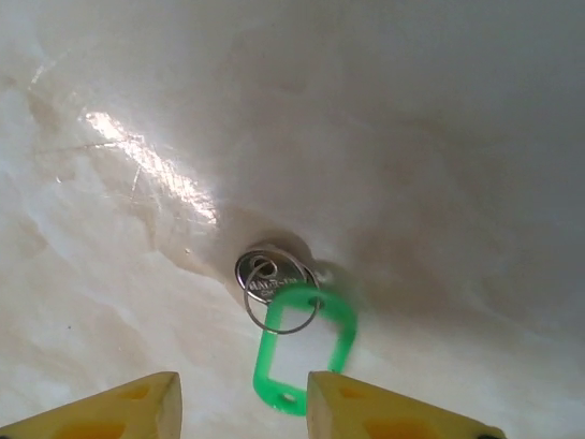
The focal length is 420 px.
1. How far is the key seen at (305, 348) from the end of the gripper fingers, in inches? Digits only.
1.0
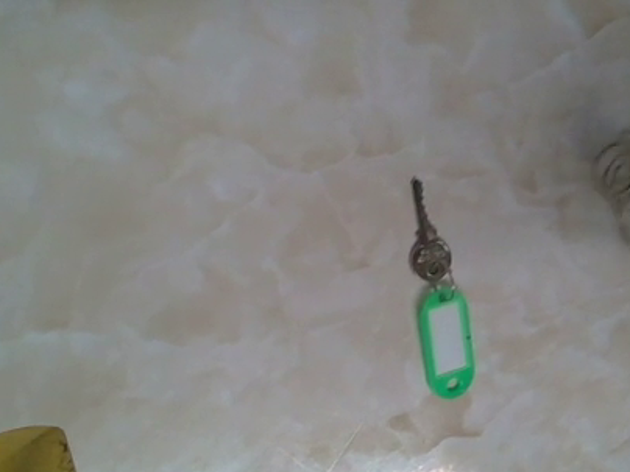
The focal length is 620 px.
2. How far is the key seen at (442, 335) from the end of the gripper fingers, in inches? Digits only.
6.5
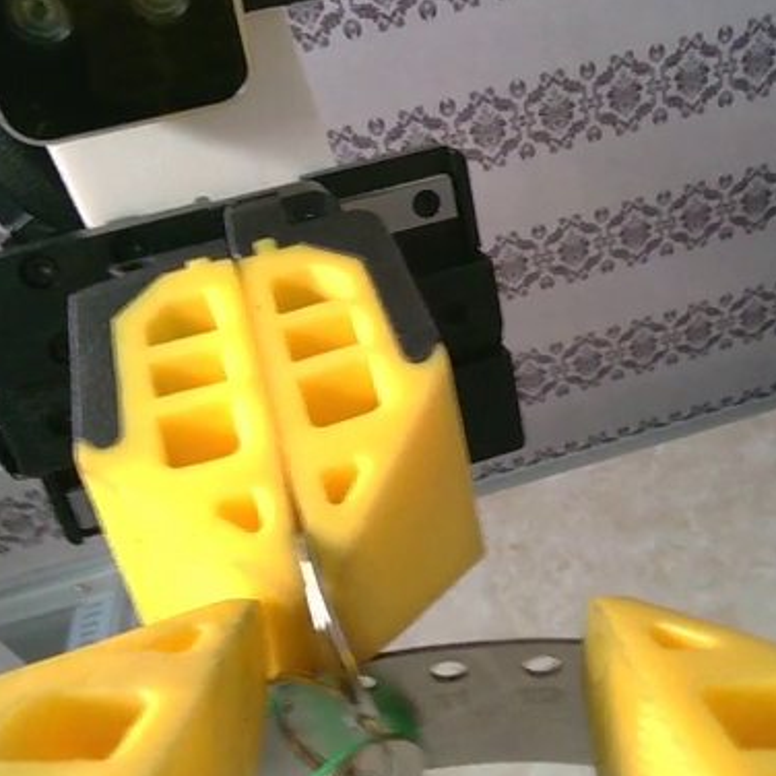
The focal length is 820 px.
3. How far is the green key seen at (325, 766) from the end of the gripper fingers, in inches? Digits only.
0.7
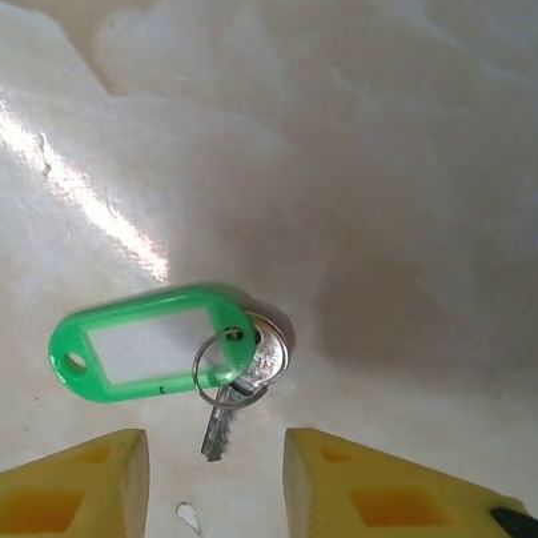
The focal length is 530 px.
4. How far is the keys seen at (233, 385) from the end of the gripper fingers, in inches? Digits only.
0.8
